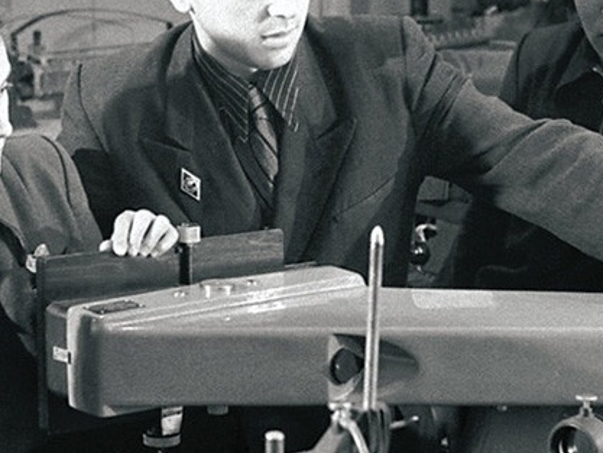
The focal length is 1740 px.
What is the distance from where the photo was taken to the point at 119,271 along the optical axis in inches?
71.2

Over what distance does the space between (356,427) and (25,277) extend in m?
0.81

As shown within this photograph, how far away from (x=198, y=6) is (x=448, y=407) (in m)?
0.65

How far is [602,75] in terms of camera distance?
258 cm

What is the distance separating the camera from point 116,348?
66.0 inches

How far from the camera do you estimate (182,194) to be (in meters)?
2.26

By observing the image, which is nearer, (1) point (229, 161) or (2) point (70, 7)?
(1) point (229, 161)

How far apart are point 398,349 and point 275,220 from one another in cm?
61

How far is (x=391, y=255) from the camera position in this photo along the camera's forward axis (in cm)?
239

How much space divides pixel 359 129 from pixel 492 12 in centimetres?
69

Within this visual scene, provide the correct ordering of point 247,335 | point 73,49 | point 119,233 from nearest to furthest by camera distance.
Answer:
point 247,335 → point 119,233 → point 73,49

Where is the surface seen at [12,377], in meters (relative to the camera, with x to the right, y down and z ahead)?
(-0.35, 0.18, 2.08)

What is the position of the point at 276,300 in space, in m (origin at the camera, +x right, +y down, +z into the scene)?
(-0.03, 0.08, 1.77)

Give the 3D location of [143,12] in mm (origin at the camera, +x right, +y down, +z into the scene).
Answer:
(-294, -399, 3244)

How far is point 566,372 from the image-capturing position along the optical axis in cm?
174

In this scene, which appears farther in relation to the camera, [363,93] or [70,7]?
[70,7]

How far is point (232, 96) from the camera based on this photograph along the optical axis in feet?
7.47

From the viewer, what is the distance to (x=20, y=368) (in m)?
2.09

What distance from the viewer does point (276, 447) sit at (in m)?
1.31

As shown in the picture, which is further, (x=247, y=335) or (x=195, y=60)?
(x=195, y=60)

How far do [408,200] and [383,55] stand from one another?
0.65 feet

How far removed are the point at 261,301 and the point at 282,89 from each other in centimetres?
59

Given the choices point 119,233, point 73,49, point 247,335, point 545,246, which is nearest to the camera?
point 247,335
